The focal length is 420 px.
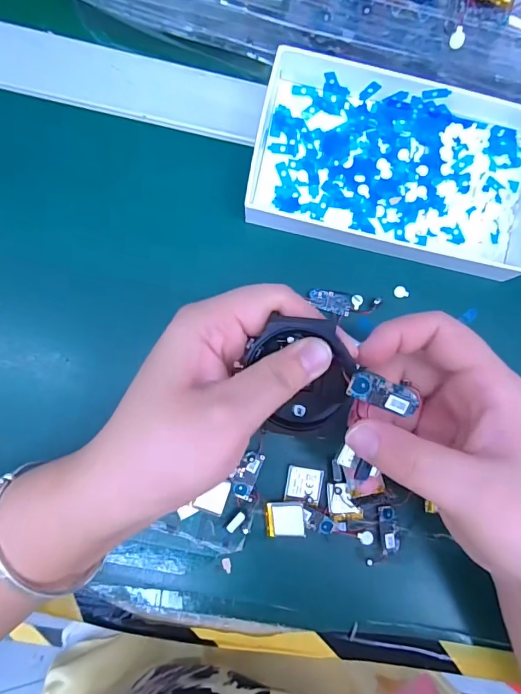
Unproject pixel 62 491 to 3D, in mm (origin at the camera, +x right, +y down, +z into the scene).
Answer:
(-80, 59, 173)

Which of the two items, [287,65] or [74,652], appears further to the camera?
[74,652]

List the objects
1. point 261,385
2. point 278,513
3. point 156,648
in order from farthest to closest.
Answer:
point 156,648, point 278,513, point 261,385

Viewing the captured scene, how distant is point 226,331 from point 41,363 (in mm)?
146

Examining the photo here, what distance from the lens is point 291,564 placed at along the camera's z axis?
0.821 ft

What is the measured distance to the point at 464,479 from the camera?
0.488 feet

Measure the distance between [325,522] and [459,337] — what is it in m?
0.139

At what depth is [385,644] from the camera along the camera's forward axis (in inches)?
9.75

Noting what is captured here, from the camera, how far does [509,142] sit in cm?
27.6

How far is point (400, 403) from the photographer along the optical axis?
0.545ft

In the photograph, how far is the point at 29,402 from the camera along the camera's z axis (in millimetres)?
256

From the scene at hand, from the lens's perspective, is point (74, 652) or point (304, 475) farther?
point (74, 652)

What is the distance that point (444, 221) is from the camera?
0.275 meters

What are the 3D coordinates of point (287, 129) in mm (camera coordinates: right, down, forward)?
(18, -138, 277)

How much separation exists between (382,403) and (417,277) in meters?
0.134

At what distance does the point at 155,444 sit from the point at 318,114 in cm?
23.3

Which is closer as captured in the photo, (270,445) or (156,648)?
(270,445)

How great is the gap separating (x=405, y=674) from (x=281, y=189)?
412 mm

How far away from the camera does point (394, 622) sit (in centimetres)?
24.8

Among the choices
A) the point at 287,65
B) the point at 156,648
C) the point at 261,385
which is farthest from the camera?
the point at 156,648

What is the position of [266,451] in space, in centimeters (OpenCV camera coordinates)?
(0.4, 6.4, 25.6)

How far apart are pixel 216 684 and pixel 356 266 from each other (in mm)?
281

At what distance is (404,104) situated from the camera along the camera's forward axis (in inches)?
10.86
